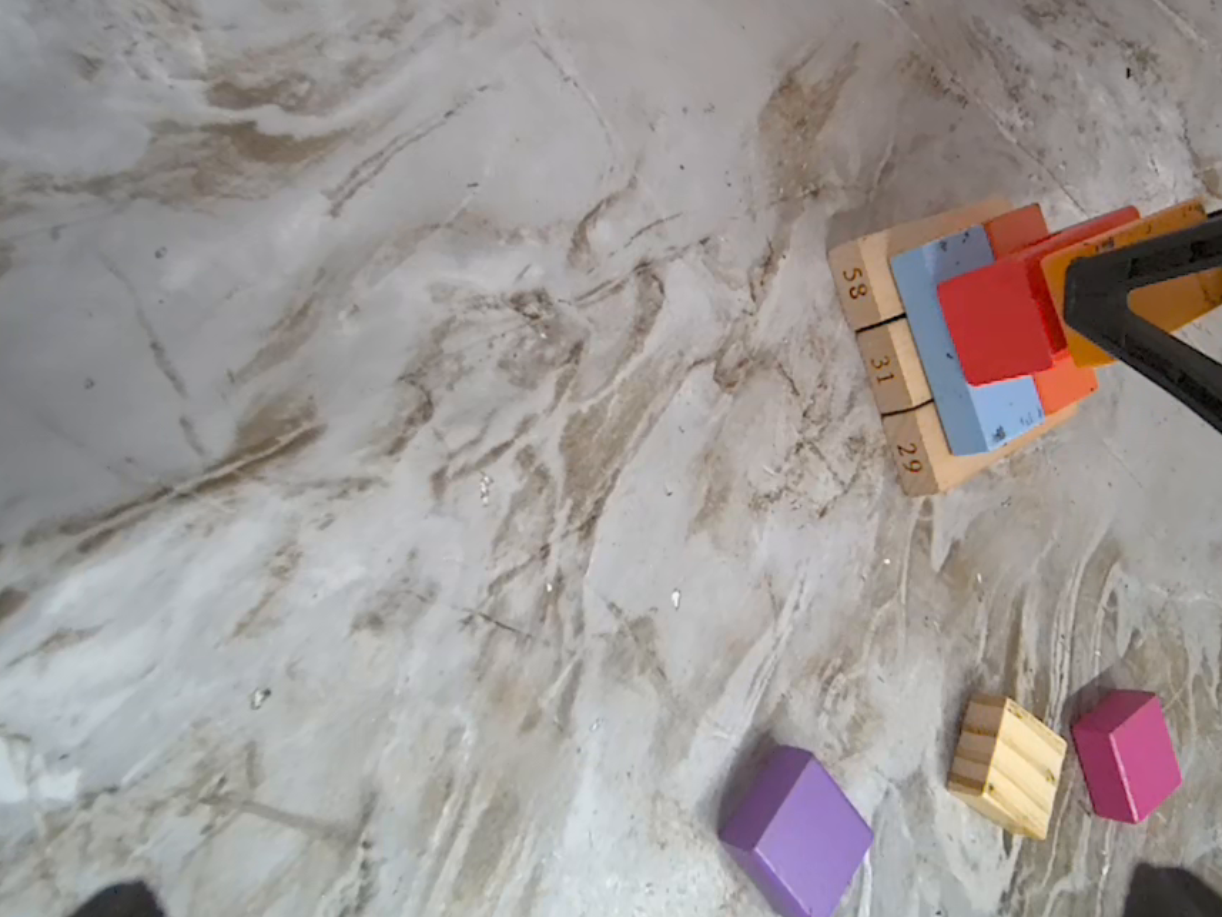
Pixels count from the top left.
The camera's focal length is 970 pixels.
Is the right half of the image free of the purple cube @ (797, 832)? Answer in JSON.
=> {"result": "no"}
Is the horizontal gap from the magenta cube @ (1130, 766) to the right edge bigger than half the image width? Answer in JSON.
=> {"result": "no"}
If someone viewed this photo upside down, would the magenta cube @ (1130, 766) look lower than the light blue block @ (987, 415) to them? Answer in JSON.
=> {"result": "no"}
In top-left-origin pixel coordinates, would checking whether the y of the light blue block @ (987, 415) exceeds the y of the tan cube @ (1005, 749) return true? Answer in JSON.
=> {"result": "no"}
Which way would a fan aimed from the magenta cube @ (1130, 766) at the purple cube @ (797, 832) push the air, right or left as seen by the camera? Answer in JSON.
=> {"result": "left"}
